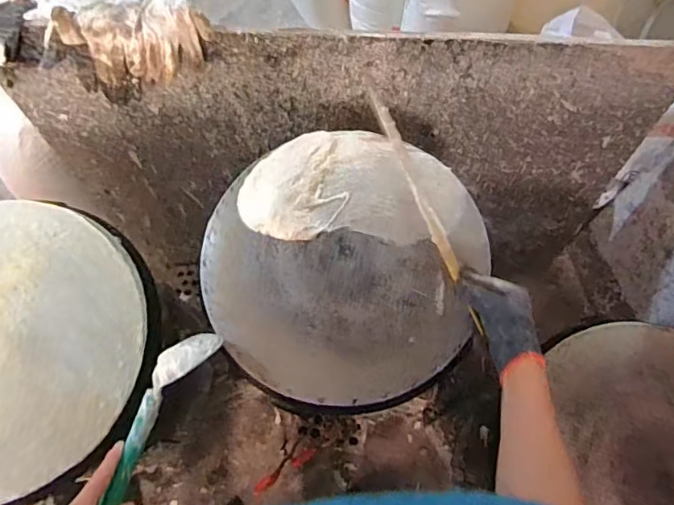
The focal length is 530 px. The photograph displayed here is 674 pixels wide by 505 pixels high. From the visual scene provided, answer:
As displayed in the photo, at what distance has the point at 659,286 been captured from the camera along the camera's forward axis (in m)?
1.188

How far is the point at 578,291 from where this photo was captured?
5.121 feet

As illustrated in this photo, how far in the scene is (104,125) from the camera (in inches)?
41.02

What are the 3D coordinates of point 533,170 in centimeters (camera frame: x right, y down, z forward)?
(41.9, -17.4, 109.6)

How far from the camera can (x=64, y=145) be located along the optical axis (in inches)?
43.60

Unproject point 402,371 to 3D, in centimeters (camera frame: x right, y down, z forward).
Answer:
(8.3, 15.0, 66.2)

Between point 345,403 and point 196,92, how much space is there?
1.985 feet

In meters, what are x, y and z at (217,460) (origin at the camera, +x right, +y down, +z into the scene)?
(-0.320, 0.560, 1.441)

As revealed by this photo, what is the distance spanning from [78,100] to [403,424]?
43.05 inches

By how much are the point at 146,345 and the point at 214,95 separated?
1.546 feet

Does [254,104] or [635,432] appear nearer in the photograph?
[635,432]

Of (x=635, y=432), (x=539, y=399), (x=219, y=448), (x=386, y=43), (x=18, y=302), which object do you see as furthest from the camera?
(x=219, y=448)

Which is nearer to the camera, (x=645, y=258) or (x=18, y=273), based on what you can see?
(x=18, y=273)

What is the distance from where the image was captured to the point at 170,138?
1067mm

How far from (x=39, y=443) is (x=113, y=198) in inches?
29.65

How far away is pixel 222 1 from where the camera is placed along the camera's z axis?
1990 mm

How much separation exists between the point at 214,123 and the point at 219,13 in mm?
1193

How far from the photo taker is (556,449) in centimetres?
48.7

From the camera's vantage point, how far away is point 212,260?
72.4 centimetres

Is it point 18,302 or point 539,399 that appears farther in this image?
point 18,302

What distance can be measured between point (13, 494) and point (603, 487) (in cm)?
69.1

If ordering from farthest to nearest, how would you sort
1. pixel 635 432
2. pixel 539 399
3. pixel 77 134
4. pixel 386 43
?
pixel 77 134
pixel 386 43
pixel 635 432
pixel 539 399

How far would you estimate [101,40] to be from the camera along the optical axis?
0.824 m
